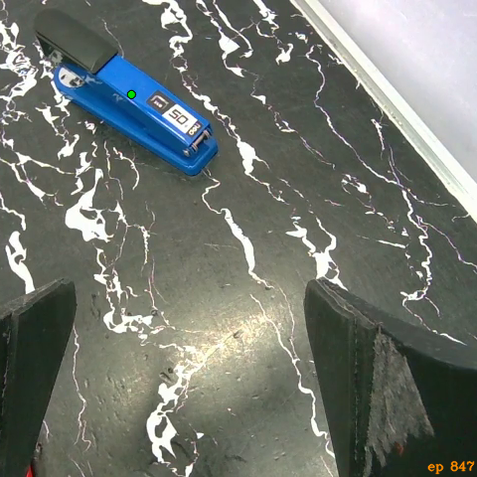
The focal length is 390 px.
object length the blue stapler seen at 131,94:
15.0 centimeters
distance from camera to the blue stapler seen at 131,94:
25.8 centimeters
